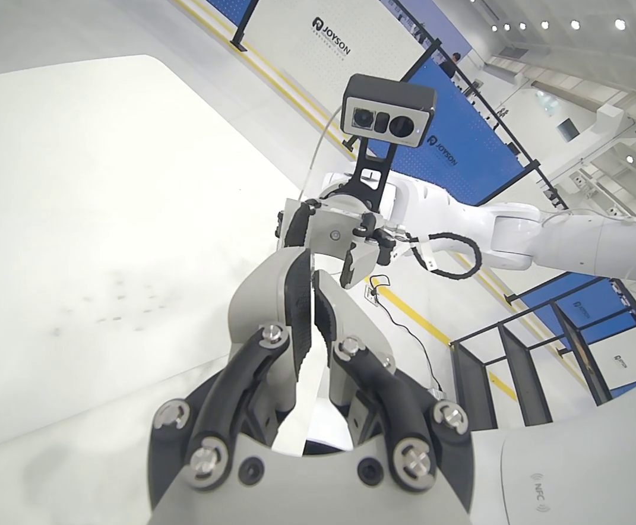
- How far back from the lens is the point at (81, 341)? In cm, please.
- Estimated at 25.2 cm.
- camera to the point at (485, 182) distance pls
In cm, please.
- 291.3 cm.
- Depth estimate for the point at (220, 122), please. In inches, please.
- I'd estimate 23.4 in.
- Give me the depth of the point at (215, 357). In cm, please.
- Close to 33.1 cm.
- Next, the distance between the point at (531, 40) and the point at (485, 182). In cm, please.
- Best guess: 531.3 cm.
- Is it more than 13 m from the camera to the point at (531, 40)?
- No.
